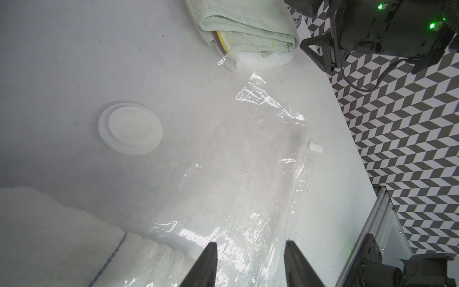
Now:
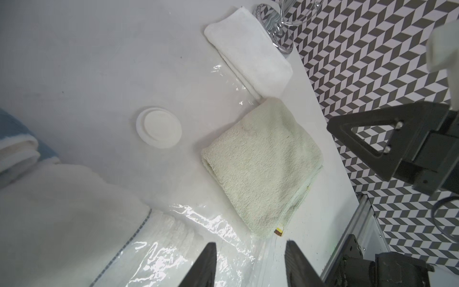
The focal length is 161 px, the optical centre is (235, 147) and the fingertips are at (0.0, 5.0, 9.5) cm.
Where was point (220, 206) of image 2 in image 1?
[218, 217]
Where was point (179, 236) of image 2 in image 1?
[162, 268]
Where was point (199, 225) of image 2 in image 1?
[193, 244]
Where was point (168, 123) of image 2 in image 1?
[142, 122]
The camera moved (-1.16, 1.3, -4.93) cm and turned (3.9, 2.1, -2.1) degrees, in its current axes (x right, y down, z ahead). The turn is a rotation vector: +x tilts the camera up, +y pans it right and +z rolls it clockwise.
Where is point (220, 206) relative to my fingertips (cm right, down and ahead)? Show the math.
Match in image 1: (218, 217)
Lens distortion: small
With the camera's turn undone = (218, 217) rotated by (-3.9, -2.1, 2.1) degrees = (208, 230)
Parallax in y = 230 - 206 = 24 px
Pixels from centre = 230 - 147 = 83 px
Depth = (focal length * move down - pixels from centre * move ahead) / parallax = (161 * 1.3 - 83 * (-4.93)) / 24 = (209.3 - (-409.19)) / 24 = 618.49 / 24 = 25.8 cm
Right of the camera ~ -2.4 cm
Down from the camera ~ 8.8 cm
Offset = (right, down, depth) - fingertips = (-2.4, 8.8, 25.8) - (0.0, 5.0, 9.5) = (-2.4, 3.8, 16.3) cm
Is that point where the fingertips would close? no
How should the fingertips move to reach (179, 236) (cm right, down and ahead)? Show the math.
Match in image 1: (162, 268)
Lens distortion: small
With the camera's turn undone = (162, 268) rotated by (-3.9, -2.1, 2.1) degrees = (145, 285)
Parallax in y = 285 - 236 = 49 px
Pixels from centre = 285 - 147 = 138 px
Depth = (focal length * move down - pixels from centre * move ahead) / parallax = (161 * 1.3 - 138 * (-4.93)) / 49 = (209.3 - (-680.34)) / 49 = 889.64 / 49 = 18.2 cm
Right of the camera ~ -6.3 cm
Down from the camera ~ 9.5 cm
Offset = (right, down, depth) - fingertips = (-6.3, 9.5, 18.2) - (0.0, 5.0, 9.5) = (-6.3, 4.5, 8.7) cm
Is that point where the fingertips would close? no
